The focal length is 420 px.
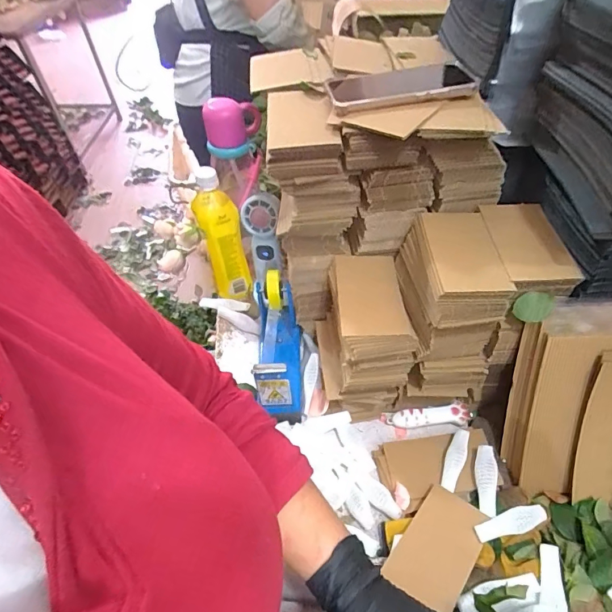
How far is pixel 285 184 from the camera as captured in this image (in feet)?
1.679

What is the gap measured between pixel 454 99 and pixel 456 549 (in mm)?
510

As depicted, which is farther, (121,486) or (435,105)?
(435,105)

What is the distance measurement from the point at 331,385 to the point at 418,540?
0.214m

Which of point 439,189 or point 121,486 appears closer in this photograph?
point 121,486

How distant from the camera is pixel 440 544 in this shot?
1.383 feet

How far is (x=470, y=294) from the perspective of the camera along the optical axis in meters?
0.418

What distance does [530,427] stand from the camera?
0.462 meters

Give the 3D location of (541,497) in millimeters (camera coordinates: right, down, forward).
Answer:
(293, 237, 455)

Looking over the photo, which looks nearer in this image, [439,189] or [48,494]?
[48,494]

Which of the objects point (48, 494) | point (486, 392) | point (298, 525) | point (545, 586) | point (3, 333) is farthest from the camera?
point (486, 392)

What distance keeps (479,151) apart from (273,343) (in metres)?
0.379

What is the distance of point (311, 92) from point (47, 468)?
54.5 centimetres

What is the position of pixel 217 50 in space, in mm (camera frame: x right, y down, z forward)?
(-237, -720, 1356)

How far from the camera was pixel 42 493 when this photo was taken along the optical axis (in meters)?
0.149

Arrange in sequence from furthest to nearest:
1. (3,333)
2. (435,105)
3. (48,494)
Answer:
(435,105), (3,333), (48,494)

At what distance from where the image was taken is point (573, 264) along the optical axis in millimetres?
435

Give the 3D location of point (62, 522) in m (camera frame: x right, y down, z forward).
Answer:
(-0.084, 0.077, 0.148)

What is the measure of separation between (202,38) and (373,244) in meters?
1.102

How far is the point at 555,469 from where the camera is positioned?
459 mm

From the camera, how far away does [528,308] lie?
16.91 inches

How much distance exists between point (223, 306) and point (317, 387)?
240mm

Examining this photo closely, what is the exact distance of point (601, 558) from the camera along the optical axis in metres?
0.390
